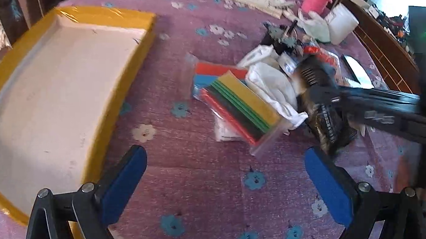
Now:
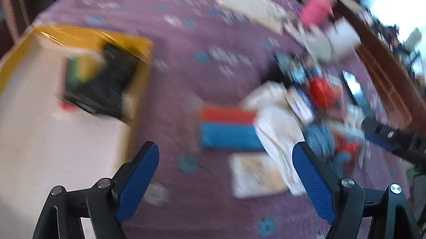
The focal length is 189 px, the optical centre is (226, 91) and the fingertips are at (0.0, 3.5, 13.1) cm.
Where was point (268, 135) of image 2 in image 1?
[258, 85]
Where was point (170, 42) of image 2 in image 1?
[173, 20]
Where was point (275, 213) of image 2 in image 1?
[266, 166]
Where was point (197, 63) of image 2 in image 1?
[197, 35]
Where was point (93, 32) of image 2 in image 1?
[106, 9]
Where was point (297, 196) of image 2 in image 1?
[291, 149]
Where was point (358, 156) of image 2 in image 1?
[359, 126]
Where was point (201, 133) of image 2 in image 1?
[195, 86]
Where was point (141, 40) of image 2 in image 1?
[148, 14]
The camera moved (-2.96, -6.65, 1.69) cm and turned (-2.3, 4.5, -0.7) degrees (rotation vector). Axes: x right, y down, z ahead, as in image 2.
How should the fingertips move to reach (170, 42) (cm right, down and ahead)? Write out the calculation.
Same point in image 1: (173, 20)
Lens distortion: too large to triangulate
Depth ≈ 29.5 cm
Right of the camera ≈ -9.3 cm
Down from the camera ≈ -8.2 cm
From the fingertips = (right, down, depth) − fingertips = (-9.3, -8.2, 29.5) − (0.0, 3.5, 13.1) = (-9.3, -11.7, 16.4) cm
Between the fingers? no
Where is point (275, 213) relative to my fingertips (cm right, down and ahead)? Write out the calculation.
Same point in image 1: (266, 166)
Lens distortion: too large to triangulate
Depth ≈ 18.0 cm
Right of the camera ≈ 5.7 cm
Down from the camera ≈ 14.1 cm
From the fingertips = (right, down, depth) − fingertips = (5.7, 14.1, 18.0) − (0.0, 3.5, 13.1) = (5.7, 10.6, 4.9) cm
Between the fingers? no
